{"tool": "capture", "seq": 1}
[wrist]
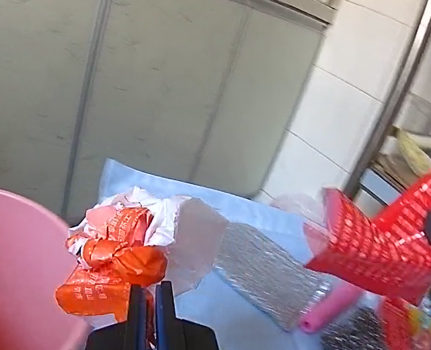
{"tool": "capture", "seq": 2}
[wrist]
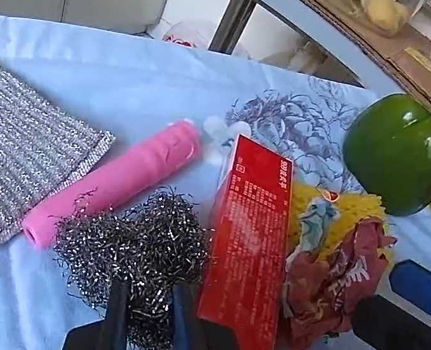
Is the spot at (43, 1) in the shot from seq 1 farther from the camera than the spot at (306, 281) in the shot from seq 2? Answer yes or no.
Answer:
yes
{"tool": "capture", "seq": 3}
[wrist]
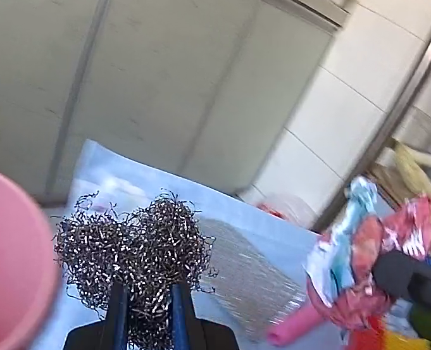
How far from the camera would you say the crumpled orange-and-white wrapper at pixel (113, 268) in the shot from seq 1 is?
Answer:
12.8 centimeters
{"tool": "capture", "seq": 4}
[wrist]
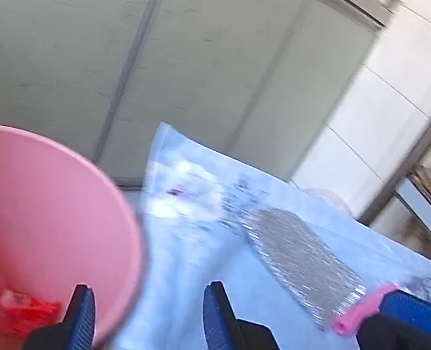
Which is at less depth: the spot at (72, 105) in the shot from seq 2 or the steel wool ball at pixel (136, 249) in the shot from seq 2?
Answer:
the steel wool ball at pixel (136, 249) in the shot from seq 2
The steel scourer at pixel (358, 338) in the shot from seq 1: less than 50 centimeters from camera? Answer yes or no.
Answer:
yes
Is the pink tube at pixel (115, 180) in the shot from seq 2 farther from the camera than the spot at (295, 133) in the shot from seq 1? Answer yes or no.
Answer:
no
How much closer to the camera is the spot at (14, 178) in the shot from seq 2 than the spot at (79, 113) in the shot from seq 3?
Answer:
67.4 centimeters
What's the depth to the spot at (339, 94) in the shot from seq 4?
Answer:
125.9 centimeters
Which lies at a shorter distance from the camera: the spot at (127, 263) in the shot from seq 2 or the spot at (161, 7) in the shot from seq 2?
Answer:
the spot at (127, 263) in the shot from seq 2
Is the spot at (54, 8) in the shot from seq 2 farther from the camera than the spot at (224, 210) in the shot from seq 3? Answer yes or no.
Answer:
yes
